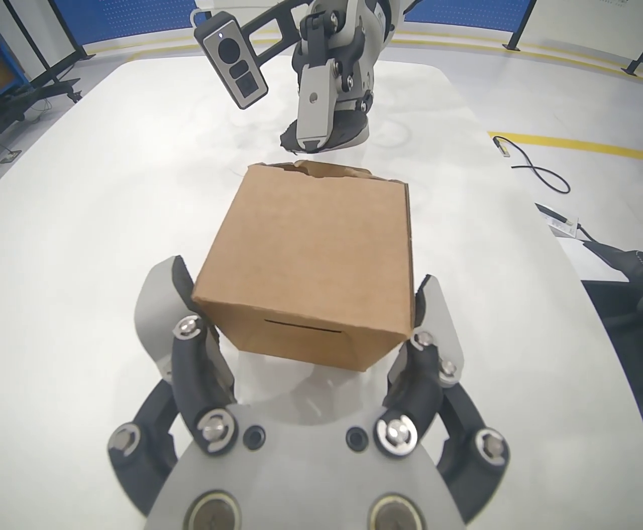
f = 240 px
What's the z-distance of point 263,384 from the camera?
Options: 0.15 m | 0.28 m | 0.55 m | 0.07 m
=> 0.15 m
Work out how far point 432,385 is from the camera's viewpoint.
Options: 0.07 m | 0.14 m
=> 0.07 m
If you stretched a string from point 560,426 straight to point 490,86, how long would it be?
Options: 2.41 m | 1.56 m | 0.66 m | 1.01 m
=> 2.41 m
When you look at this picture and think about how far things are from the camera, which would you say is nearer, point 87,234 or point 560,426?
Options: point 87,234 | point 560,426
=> point 560,426
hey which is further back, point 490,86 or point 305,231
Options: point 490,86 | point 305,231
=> point 490,86
